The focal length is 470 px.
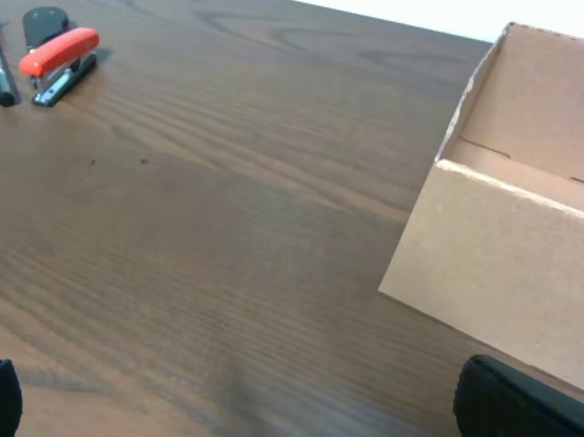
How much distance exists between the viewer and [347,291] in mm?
284

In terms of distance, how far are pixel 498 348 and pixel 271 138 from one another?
0.722ft

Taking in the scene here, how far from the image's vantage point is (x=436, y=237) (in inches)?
9.46

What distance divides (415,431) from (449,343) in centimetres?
5.8

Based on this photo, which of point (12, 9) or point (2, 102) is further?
point (12, 9)

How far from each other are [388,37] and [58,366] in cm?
48.1

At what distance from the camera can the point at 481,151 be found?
0.401 metres

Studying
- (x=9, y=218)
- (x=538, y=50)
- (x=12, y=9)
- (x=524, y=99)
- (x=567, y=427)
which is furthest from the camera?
(x=12, y=9)

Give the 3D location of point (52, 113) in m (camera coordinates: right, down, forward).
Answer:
(-0.202, -0.089, 0.371)

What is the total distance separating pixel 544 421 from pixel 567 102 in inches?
13.24

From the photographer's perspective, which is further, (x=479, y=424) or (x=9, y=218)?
(x=9, y=218)

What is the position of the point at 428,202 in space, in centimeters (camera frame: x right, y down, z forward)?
(6.3, -0.7, 23.0)

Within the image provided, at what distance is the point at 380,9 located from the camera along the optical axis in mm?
582

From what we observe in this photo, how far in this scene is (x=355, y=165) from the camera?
1.218ft

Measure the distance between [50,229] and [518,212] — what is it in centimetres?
26.2

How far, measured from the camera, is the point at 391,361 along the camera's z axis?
25.5 centimetres

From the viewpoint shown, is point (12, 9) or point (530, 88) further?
point (12, 9)

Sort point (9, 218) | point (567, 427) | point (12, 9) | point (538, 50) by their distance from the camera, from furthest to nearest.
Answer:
1. point (12, 9)
2. point (538, 50)
3. point (9, 218)
4. point (567, 427)

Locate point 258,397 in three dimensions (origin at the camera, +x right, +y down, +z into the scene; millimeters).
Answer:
(-17, 89, 230)

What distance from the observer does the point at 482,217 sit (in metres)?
0.222

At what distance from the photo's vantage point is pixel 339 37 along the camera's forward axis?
1.742ft

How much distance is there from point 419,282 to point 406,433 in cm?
7.9

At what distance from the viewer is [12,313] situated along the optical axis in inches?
9.44
